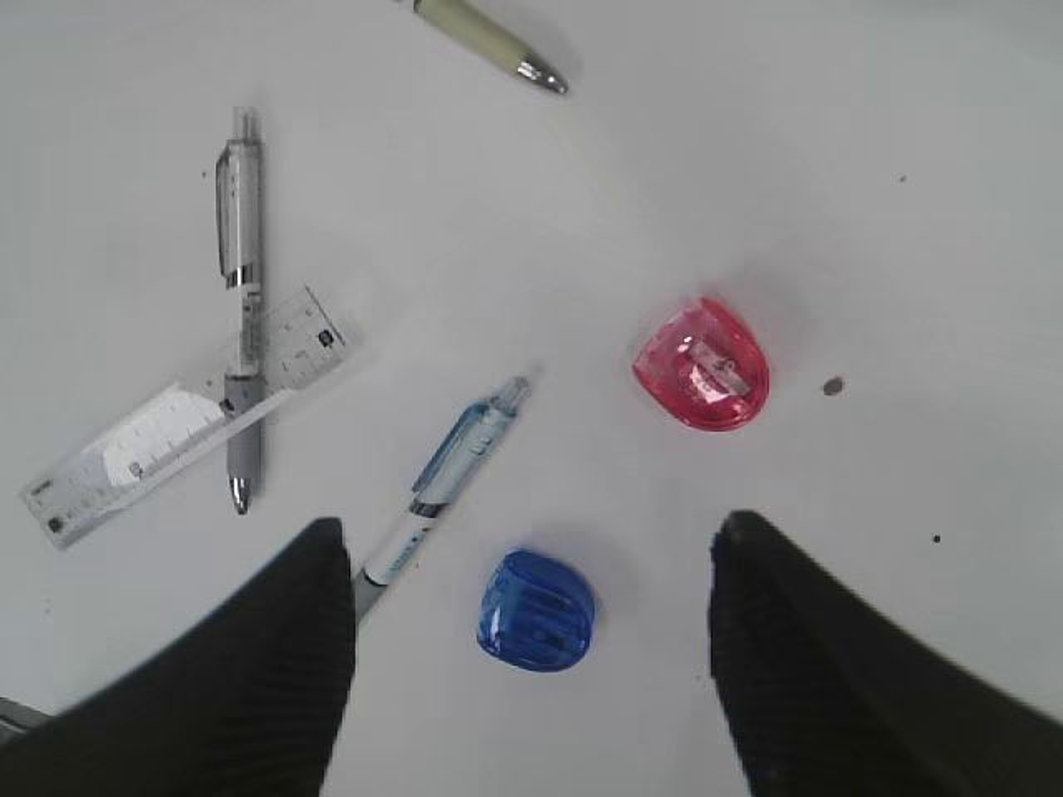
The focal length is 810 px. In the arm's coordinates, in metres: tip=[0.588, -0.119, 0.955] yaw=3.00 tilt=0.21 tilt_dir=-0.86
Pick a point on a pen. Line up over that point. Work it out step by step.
Pen: at (485, 422)
Spot straight below the gripper: (595, 302)
Error right in the image ~ -0.037 m
Error up in the image ~ -0.042 m
Image right, in the arm's axes = (cos(yaw), sin(yaw)) = (cos(3.00), sin(3.00)) = (-0.990, 0.141)
Image up, in the arm's axes = (-sin(yaw), cos(yaw)) = (-0.141, -0.990)
Move = error right * image right + error up * image up = -0.037 * (-0.990, 0.141) + (-0.042) * (-0.141, -0.990) = (0.043, 0.036) m
Goal = tip + move = (0.588, -0.119) + (0.043, 0.036) = (0.631, -0.083) m
Length of the move = sqrt(0.043**2 + 0.036**2) = 0.056 m
Lined up before moving (within 0.02 m)? 0.056 >= 0.02, so no
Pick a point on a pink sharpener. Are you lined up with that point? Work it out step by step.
Pink sharpener: at (703, 366)
Spot straight below the gripper: (595, 302)
Error right in the image ~ 0.037 m
Error up in the image ~ -0.016 m
Image right, in the arm's axes = (cos(yaw), sin(yaw)) = (cos(3.00), sin(3.00)) = (-0.990, 0.141)
Image up, in the arm's axes = (-sin(yaw), cos(yaw)) = (-0.141, -0.990)
Move = error right * image right + error up * image up = 0.037 * (-0.990, 0.141) + (-0.016) * (-0.141, -0.990) = (-0.034, 0.021) m
Goal = tip + move = (0.588, -0.119) + (-0.034, 0.021) = (0.554, -0.098) m
Length of the move = sqrt((-0.034)**2 + 0.021**2) = 0.040 m
Lined up (within 0.02 m)? 0.040 >= 0.02, so no
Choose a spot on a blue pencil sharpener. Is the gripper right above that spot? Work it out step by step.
Blue pencil sharpener: at (537, 610)
Spot straight below the gripper: (595, 302)
Error right in the image ~ -0.017 m
Error up in the image ~ -0.107 m
Image right, in the arm's axes = (cos(yaw), sin(yaw)) = (cos(3.00), sin(3.00)) = (-0.990, 0.141)
Image up, in the arm's axes = (-sin(yaw), cos(yaw)) = (-0.141, -0.990)
Move = error right * image right + error up * image up = -0.017 * (-0.990, 0.141) + (-0.107) * (-0.141, -0.990) = (0.032, 0.104) m
Goal = tip + move = (0.588, -0.119) + (0.032, 0.104) = (0.620, -0.015) m
Length of the move = sqrt(0.032**2 + 0.104**2) = 0.109 m
Lined up (within 0.02 m)? 0.109 >= 0.02, so no
